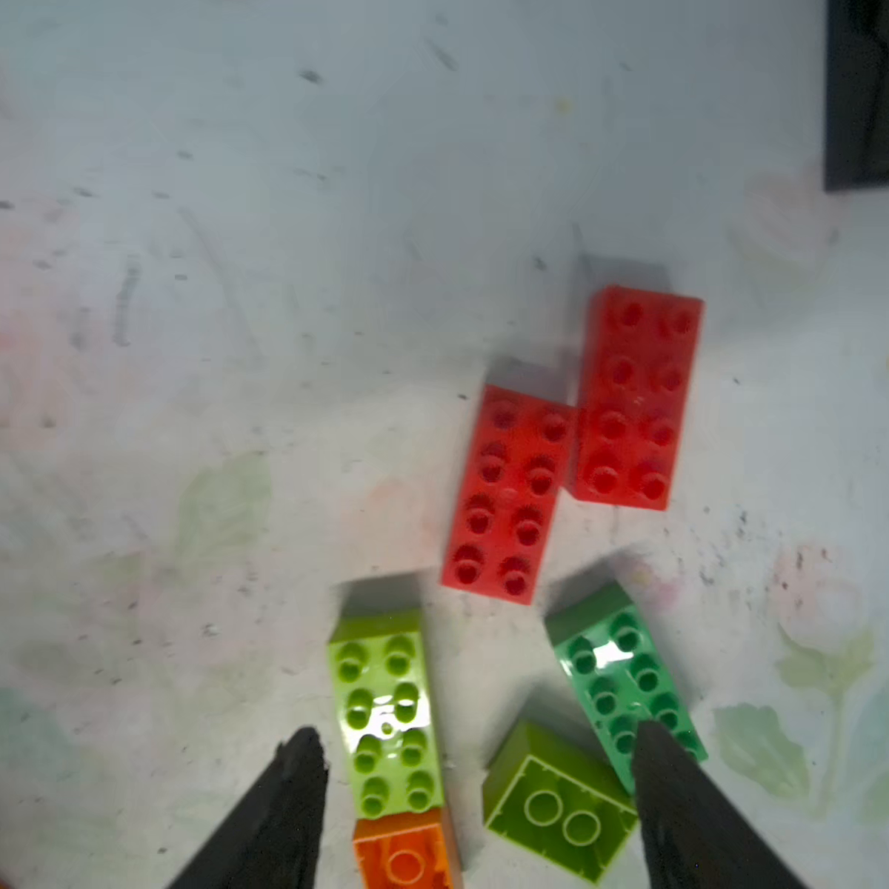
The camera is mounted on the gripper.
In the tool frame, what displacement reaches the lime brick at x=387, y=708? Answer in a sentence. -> Measured from the fingertips in the gripper's own frame, the lime brick at x=387, y=708 lies 29 millimetres to the left, 63 millimetres down and 57 millimetres forward.
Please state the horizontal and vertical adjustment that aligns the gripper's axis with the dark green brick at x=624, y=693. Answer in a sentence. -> To line the gripper up with the dark green brick at x=624, y=693 in its own frame, it should move 55 millimetres to the right and 60 millimetres down.
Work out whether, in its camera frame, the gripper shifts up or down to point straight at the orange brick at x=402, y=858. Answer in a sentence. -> Go down.
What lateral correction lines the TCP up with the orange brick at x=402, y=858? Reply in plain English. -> Roughly 24 millimetres to the left for the orange brick at x=402, y=858.
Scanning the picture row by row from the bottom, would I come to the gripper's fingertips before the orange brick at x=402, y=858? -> No.
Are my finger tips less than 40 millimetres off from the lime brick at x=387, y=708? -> no
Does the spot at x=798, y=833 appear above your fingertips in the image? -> No.
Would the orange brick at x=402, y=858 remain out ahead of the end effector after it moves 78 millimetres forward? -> no
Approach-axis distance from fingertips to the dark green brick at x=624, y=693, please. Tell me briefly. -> Around 62 millimetres forward.
